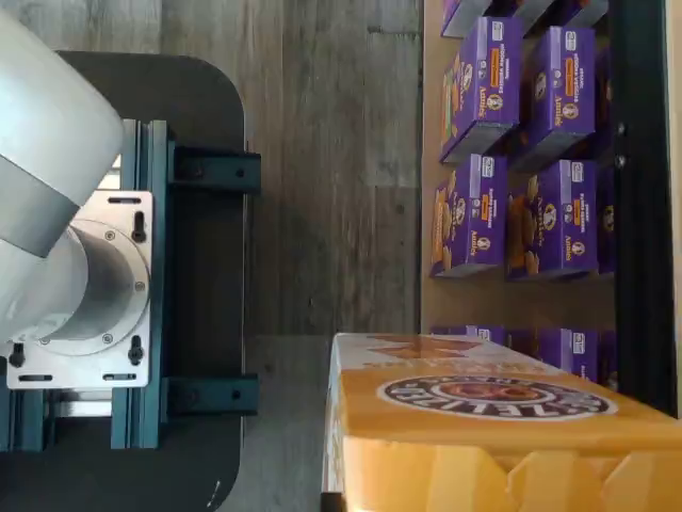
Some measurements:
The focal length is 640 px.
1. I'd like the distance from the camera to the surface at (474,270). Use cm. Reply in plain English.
The range from the camera to the surface at (474,270) is 87.3cm.
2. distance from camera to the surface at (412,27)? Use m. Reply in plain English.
From the viewpoint of this photo, the surface at (412,27) is 1.102m away.
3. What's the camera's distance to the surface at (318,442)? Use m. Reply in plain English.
The surface at (318,442) has a depth from the camera of 1.015m.
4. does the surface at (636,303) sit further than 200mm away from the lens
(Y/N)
Y
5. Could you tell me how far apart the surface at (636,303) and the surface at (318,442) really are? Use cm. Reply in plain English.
As the crow flies, the surface at (636,303) to the surface at (318,442) is 72.0cm.
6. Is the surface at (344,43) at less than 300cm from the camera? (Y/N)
Y
